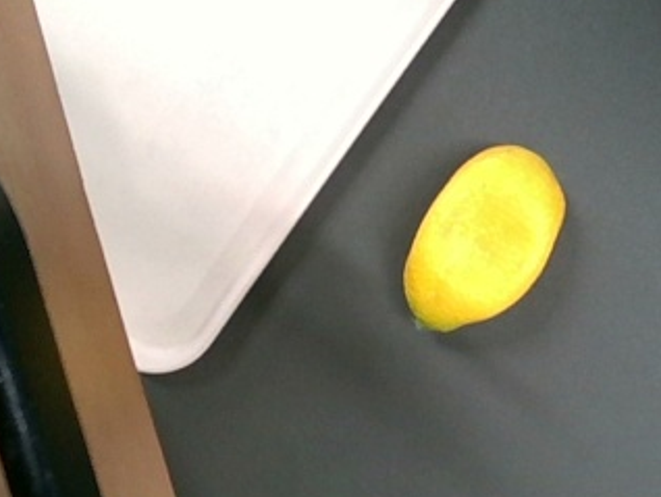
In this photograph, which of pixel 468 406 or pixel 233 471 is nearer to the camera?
pixel 468 406

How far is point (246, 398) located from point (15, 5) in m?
0.217

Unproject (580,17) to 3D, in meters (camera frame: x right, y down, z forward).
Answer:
(0.110, -0.102, 0.345)

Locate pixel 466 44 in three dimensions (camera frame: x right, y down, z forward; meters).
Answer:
(0.061, -0.091, 0.355)

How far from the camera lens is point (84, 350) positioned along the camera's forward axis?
0.642ft

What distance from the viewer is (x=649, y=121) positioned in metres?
0.342

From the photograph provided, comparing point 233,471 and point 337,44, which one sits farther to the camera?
point 233,471

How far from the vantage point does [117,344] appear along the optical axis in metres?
0.211

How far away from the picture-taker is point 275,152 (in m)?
0.375

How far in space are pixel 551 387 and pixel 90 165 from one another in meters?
0.240

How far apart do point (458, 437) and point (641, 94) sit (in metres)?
0.176

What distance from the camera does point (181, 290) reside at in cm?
38.8

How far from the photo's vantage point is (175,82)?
38.2cm

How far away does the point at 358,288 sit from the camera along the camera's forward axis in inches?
14.68

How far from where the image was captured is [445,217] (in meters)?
0.323

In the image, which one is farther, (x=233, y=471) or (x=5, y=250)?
(x=233, y=471)

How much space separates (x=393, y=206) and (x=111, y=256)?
138mm

